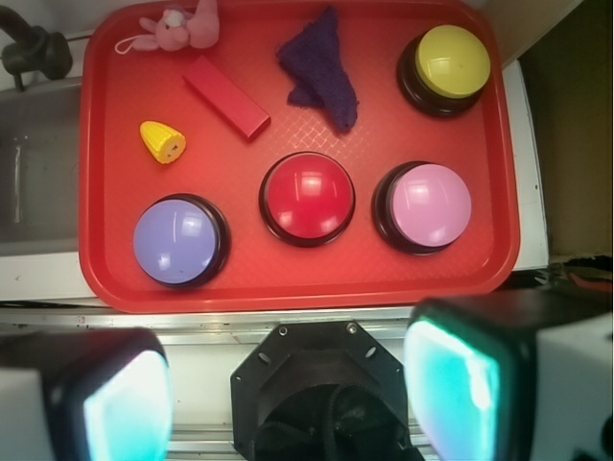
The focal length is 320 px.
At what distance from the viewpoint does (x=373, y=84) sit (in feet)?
1.000

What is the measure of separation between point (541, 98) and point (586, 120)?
58 millimetres

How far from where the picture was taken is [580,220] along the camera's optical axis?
0.893ft

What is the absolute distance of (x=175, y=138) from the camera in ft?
0.892

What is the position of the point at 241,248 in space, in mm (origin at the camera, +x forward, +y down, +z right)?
(293, 12, -46)

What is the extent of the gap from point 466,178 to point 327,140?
0.461ft

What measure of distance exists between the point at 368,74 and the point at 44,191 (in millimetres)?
342

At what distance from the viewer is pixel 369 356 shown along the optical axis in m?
0.275

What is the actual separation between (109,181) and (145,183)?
0.035 meters

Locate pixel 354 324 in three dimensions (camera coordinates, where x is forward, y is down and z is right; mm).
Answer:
(278, 78, 55)

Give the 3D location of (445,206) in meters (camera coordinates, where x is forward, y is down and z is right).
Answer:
(0.265, -0.025, 0.131)

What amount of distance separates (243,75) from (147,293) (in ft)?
0.742

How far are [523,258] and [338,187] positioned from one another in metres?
0.201

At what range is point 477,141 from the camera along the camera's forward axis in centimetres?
30.4

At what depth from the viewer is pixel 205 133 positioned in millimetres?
298

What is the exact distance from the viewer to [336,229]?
27.9 cm

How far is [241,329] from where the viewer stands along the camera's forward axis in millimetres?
288

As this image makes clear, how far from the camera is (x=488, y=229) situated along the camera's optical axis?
29.9 cm
